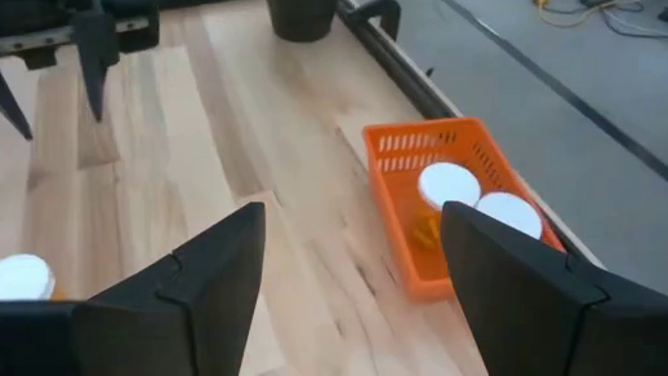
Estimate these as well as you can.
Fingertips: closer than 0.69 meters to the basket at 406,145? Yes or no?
yes
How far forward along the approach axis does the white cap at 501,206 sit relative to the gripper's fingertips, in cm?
17.0 centimeters
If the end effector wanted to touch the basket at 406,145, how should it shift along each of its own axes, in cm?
right: 7.3 centimeters, down: 7.9 centimeters and forward: 26.7 centimeters
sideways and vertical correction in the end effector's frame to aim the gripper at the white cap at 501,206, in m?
right: 0.122 meters and down: 0.090 meters
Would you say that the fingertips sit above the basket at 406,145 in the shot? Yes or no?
no
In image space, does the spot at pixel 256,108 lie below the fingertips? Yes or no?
no
